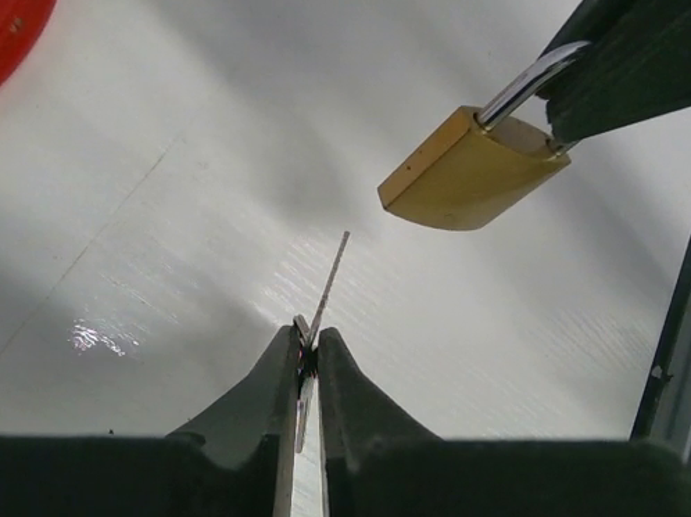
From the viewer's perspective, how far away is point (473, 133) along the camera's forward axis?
0.115 metres

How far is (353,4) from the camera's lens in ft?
0.651

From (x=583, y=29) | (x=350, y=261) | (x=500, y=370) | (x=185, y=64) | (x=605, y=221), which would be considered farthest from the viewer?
(x=605, y=221)

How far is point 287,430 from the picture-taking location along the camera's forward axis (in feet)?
0.319

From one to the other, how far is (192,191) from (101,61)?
44 mm

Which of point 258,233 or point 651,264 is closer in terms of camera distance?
point 258,233

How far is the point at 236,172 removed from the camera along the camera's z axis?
16.6 cm

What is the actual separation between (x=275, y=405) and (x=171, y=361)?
70 millimetres

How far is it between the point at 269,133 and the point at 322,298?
0.056 metres

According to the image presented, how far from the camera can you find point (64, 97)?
0.143 m

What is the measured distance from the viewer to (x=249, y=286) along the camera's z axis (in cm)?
16.4

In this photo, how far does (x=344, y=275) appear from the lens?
0.600 feet

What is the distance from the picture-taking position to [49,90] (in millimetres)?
141

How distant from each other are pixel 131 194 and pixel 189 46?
0.051 meters

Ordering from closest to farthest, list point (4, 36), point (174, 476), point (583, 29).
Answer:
1. point (174, 476)
2. point (583, 29)
3. point (4, 36)

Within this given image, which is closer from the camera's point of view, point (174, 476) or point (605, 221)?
point (174, 476)

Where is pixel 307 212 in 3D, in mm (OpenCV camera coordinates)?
(-13, -15, 178)

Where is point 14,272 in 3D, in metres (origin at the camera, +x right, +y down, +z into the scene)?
(-0.084, 0.003, 0.131)

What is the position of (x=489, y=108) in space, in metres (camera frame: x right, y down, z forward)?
(0.030, -0.032, 0.116)

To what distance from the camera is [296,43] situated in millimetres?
184

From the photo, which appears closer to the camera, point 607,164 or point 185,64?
point 185,64

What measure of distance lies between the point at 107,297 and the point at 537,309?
17.1 cm
